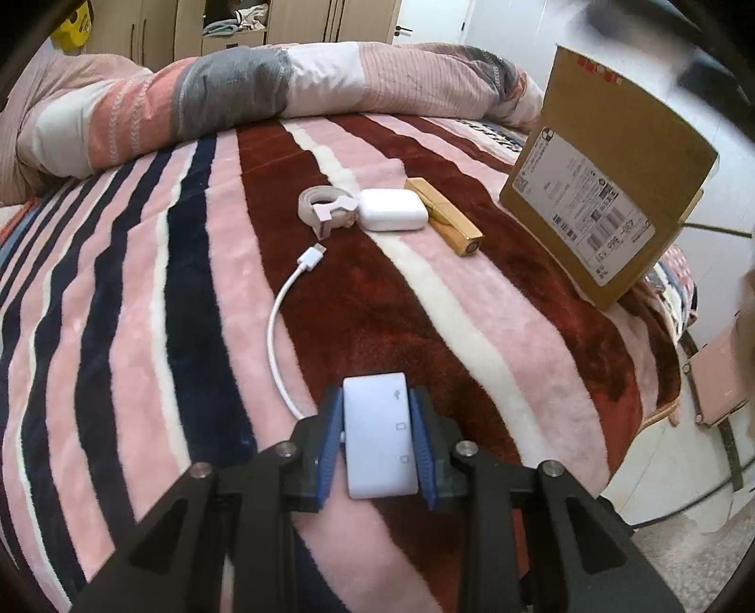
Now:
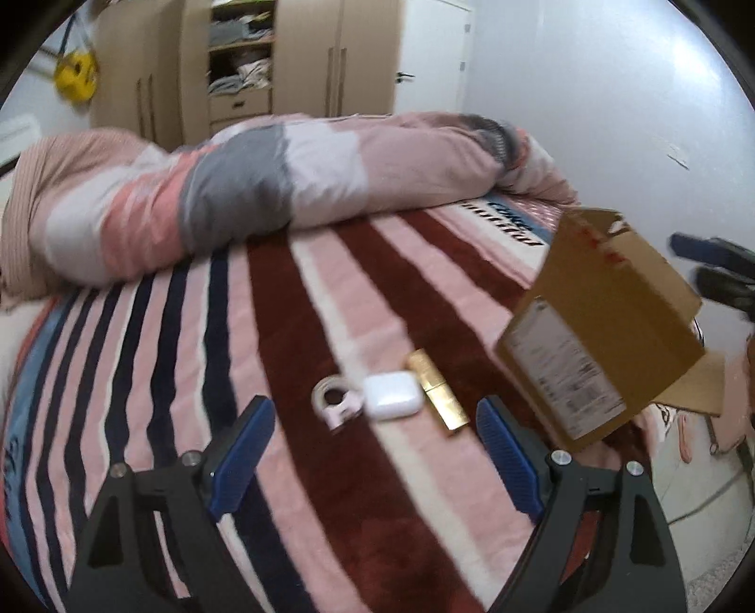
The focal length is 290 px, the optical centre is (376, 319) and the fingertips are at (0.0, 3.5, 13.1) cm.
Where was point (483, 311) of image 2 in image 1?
[484, 173]
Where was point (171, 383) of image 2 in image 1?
[136, 216]
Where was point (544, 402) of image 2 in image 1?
[562, 244]
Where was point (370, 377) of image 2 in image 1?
[365, 190]
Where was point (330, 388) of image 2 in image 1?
[319, 196]
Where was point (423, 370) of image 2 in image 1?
[425, 191]
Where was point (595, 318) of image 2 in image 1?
[604, 134]
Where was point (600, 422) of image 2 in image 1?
[630, 256]
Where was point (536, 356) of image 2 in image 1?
[548, 191]
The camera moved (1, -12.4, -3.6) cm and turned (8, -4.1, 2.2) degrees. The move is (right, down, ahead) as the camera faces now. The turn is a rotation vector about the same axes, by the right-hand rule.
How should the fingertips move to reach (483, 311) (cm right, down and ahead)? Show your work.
Same point in image 1: (484, 173)
Lens distortion: too large to triangulate
Estimated depth: about 33.9 cm
Right of the camera: about 13.1 cm
Down from the camera: about -1.0 cm
Offset = (right, down, depth) - fingertips = (13.1, -1.0, 33.9) - (0.0, 3.5, 13.1) = (13.1, -4.5, 20.8) cm
Is that point where the fingertips would close? no
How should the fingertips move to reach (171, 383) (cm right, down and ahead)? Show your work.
Same point in image 1: (136, 216)
Lens distortion: too large to triangulate
Estimated depth: about 24.2 cm
Right of the camera: about -21.5 cm
Down from the camera: about 6.6 cm
Offset = (right, down, depth) - fingertips = (-21.5, 6.6, 24.2) - (0.0, 3.5, 13.1) = (-21.5, 3.1, 11.1) cm
Is that point where the fingertips would close? no
